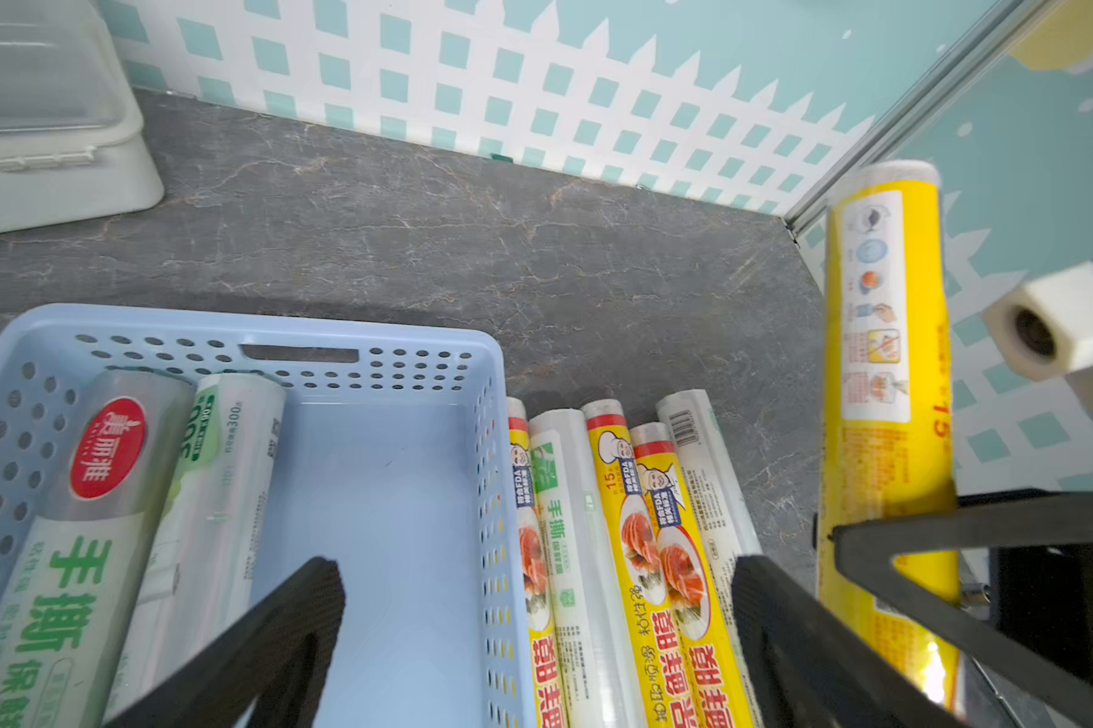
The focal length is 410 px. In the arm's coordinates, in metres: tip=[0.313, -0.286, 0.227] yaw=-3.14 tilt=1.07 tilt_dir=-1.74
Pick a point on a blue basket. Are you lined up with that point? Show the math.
Blue basket: at (389, 486)
Spot straight below the gripper: (431, 617)
Offset right in the image ~ -0.040 m
Offset up in the image ~ 0.075 m
Image right, in the arm's axes = (cos(yaw), sin(yaw)) = (cos(-3.14), sin(-3.14)) = (-1.000, -0.002)
Image up, in the arm's axes = (-sin(yaw), cos(yaw)) = (0.002, -1.000)
Move = offset right * image right + offset up * image up = -0.040 * (-1.000, -0.002) + 0.075 * (0.002, -1.000) = (0.040, -0.075) m
Target = tip + move = (0.313, -0.286) + (0.040, -0.075) = (0.353, -0.361) m
Length of the move = sqrt(0.040**2 + (-0.075)**2) = 0.085 m
Lined up (within 0.02 m)? 0.085 >= 0.02, so no
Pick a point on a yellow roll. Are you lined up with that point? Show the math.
Yellow roll: at (887, 335)
Spot straight below the gripper: (431, 617)
Offset right in the image ~ 0.132 m
Offset up in the image ~ 0.080 m
Image right, in the arm's axes = (cos(yaw), sin(yaw)) = (cos(-3.14), sin(-3.14)) = (-1.000, -0.002)
Image up, in the arm's axes = (-sin(yaw), cos(yaw)) = (0.002, -1.000)
Move = offset right * image right + offset up * image up = 0.132 * (-1.000, -0.002) + 0.080 * (0.002, -1.000) = (-0.132, -0.080) m
Target = tip + move = (0.313, -0.286) + (-0.132, -0.080) = (0.181, -0.366) m
Length of the move = sqrt((-0.132)**2 + (-0.080)**2) = 0.154 m
Lined up (within 0.02 m)? 0.154 >= 0.02, so no
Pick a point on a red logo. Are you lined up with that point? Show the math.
Red logo: at (110, 443)
Spot straight below the gripper: (431, 617)
Offset right in the image ~ -0.185 m
Offset up in the image ~ 0.071 m
Image right, in the arm's axes = (cos(yaw), sin(yaw)) = (cos(-3.14), sin(-3.14)) = (-1.000, -0.002)
Image up, in the arm's axes = (-sin(yaw), cos(yaw)) = (0.002, -1.000)
Move = offset right * image right + offset up * image up = -0.185 * (-1.000, -0.002) + 0.071 * (0.002, -1.000) = (0.185, -0.071) m
Target = tip + move = (0.313, -0.286) + (0.185, -0.071) = (0.498, -0.357) m
Length of the move = sqrt(0.185**2 + (-0.071)**2) = 0.198 m
Lined up (within 0.02 m)? 0.198 >= 0.02, so no
